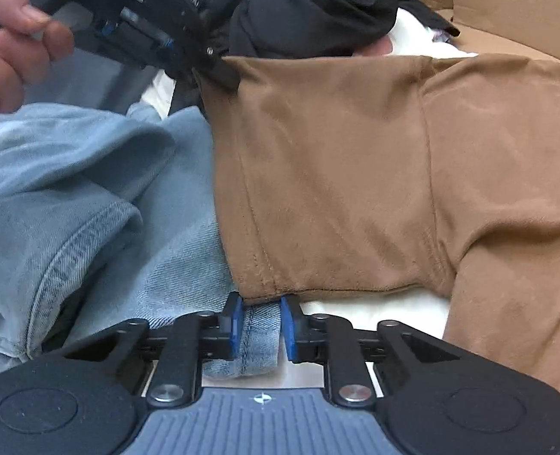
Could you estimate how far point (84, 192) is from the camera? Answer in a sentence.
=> In camera coordinates, point (84, 192) has a depth of 169 millimetres.
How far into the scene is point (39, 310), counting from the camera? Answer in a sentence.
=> Point (39, 310) has a depth from the camera of 119 millimetres.
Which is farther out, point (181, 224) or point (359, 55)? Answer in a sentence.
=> Of point (181, 224) and point (359, 55), the more distant from the viewpoint is point (359, 55).
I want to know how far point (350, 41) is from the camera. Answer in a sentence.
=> The distance between the camera and point (350, 41) comes out to 242 millimetres.
